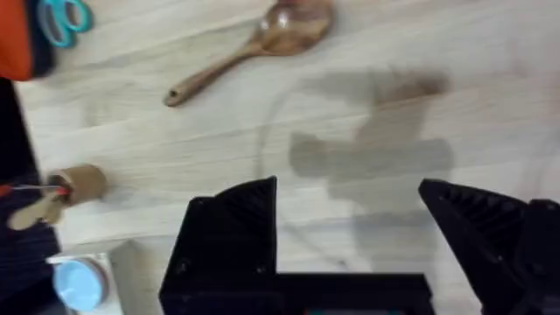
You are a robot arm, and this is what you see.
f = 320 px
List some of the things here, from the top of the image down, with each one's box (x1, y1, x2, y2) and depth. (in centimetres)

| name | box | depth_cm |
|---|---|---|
| wooden spoon | [164, 0, 333, 107] | 38.5 |
| teal scissors | [38, 0, 92, 48] | 47.7 |
| orange and black object | [0, 0, 54, 81] | 46.6 |
| brown cardboard cup | [47, 164, 107, 206] | 47.9 |
| white box | [46, 241, 137, 315] | 48.4 |
| light blue round lid | [53, 260, 104, 312] | 47.1 |

